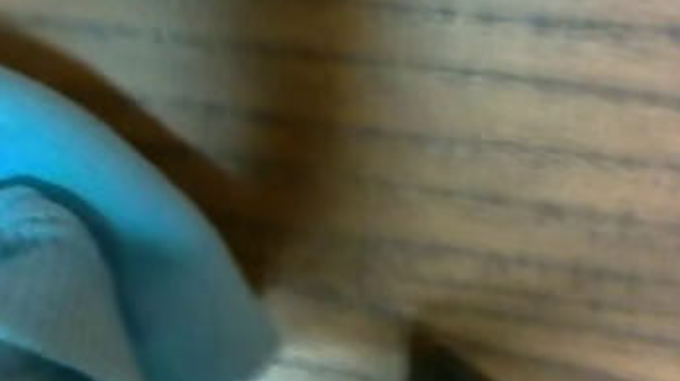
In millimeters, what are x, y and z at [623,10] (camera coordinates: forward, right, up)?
(90, 37, 24)

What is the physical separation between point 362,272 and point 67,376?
4.4 cm

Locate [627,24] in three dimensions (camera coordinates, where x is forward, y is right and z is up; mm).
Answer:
(90, 37, 22)

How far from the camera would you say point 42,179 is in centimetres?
7.8

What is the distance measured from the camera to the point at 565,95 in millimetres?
93

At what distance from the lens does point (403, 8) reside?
0.086 m

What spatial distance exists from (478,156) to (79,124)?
0.055 meters

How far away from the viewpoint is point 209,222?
0.285 feet

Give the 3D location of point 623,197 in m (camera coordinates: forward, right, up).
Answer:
(0.099, 0.039, -0.001)

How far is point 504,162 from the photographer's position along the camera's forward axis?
9.5 cm

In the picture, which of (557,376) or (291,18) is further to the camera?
(557,376)

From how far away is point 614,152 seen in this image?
0.096 m

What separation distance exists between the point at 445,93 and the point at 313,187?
0.022 metres

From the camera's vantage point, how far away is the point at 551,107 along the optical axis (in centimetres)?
9.3

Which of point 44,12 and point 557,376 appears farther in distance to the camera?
point 557,376

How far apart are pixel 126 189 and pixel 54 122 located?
0.013 metres

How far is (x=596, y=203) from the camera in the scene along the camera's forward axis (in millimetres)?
98

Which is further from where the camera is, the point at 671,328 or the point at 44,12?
the point at 671,328

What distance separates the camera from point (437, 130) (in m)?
0.092

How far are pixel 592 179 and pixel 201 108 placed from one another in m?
0.056
